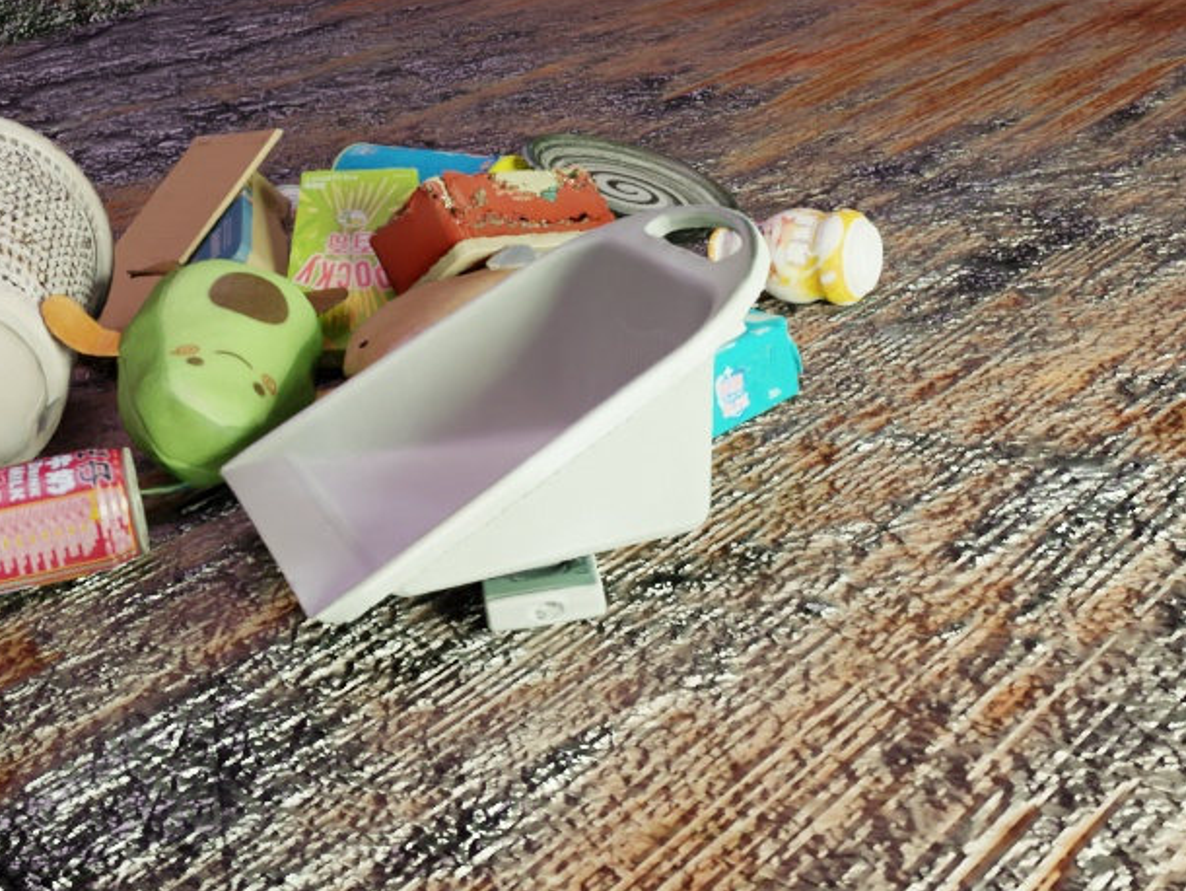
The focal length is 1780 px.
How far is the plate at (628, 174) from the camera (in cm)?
142.7
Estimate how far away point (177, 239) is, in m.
1.35
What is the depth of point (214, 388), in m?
1.06
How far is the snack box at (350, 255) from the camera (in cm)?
124.1
